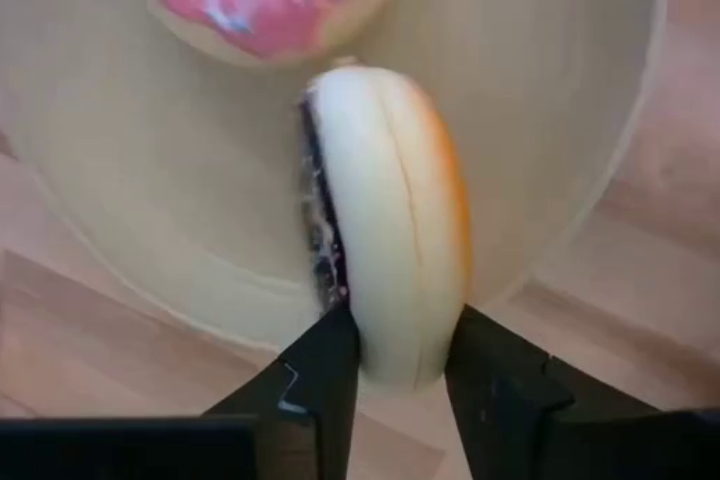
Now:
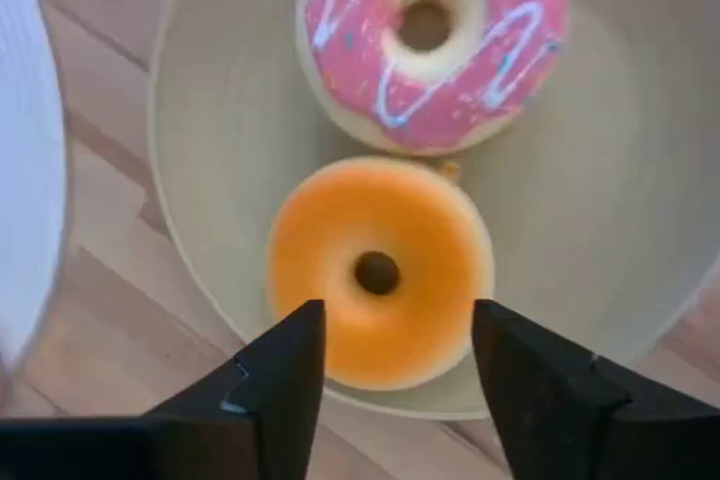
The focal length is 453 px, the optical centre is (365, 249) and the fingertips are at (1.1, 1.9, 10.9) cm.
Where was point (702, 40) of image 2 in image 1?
out of view
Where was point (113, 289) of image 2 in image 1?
[51, 286]
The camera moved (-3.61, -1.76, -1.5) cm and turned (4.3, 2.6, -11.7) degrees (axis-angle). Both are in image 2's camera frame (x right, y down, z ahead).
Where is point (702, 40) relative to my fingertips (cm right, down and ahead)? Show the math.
Match in image 1: out of view, so can't triangulate
Depth ≈ 14.8 cm
Right of the camera ≈ 11.2 cm
Down from the camera ≈ -6.9 cm
From the fingertips = (right, down, depth) - fingertips = (11.2, -6.9, 14.8) - (1.1, 1.9, 10.9) = (10.1, -8.8, 3.9) cm
Is that point where the fingertips would close? no
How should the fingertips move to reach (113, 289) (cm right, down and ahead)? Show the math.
Match in image 1: (51, 286)
Lens distortion: small
Without the rotation = (51, 286) rotated by (-4.3, -2.6, 11.7) degrees = (14, 253)
Disparity in x = 14 - 113 = -99 px
Pixels from centre = 14 - 365 = -351 px
Depth = (focal length · move right - pixels from centre · move ahead) / disparity = (453 · (-3.61) - (-351) · (-1.5)) / (-99) = (-1635.33 - 526.5) / (-99) = -2161.83 / (-99) = 21.8 cm
Right of the camera = (x - centre x) · depth / focal length = (113 - 365) · 21.8 / 453 = -12.1 cm
Down from the camera = (y - centre y) · depth / focal length = (289 - 249) · 21.8 / 453 = 1.9 cm
From the fingertips = (right, down, depth) - fingertips = (-12.1, 1.9, 21.8) - (1.1, 1.9, 10.9) = (-13.2, 0.0, 10.9) cm
Is that point where the fingertips would close? no
